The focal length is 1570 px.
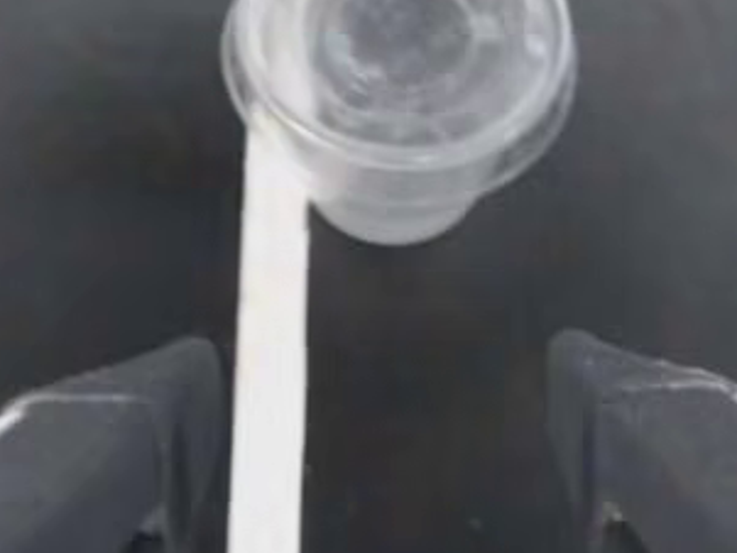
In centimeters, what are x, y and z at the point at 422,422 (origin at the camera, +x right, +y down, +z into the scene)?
(0.7, 2.0, 21.1)

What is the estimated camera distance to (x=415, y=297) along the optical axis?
0.220m

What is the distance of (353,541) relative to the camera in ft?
0.667

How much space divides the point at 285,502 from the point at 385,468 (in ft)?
0.046

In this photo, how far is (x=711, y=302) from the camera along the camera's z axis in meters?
0.220

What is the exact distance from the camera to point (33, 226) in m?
0.223

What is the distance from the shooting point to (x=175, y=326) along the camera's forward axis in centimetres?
21.6

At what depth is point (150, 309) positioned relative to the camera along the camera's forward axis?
21.7 cm

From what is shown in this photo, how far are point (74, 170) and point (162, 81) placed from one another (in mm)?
19

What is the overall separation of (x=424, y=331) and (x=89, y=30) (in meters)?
0.071

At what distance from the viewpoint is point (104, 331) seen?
0.708ft

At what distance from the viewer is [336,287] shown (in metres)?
0.220

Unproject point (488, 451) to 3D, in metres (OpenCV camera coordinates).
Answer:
(0.016, 0.024, 0.209)

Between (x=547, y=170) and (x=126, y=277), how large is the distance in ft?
0.206

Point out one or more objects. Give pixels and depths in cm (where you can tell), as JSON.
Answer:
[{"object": "cup", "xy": [397, 50]}, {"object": "strip", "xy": [270, 209], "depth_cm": 22.5}]
